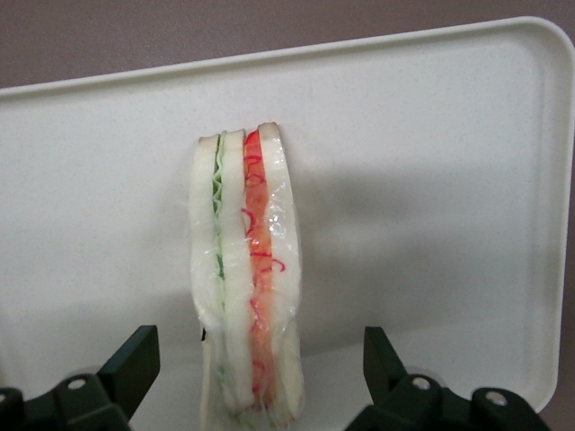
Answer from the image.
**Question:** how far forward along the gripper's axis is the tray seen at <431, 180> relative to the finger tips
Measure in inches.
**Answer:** About 2.2 in, forward only.

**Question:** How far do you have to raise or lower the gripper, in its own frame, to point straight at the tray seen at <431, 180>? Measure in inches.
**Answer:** It's 2.7 in up.

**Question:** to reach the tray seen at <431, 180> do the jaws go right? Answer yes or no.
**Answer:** yes

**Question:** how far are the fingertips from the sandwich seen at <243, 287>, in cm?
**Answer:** 3.4 cm, roughly.

